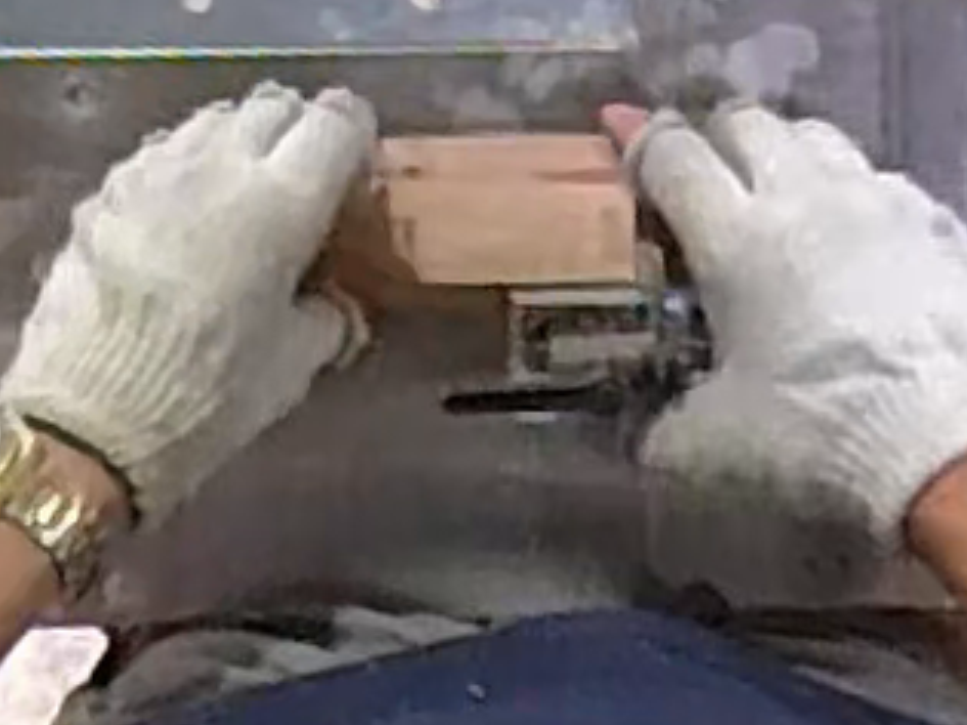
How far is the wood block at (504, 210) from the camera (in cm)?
61.5
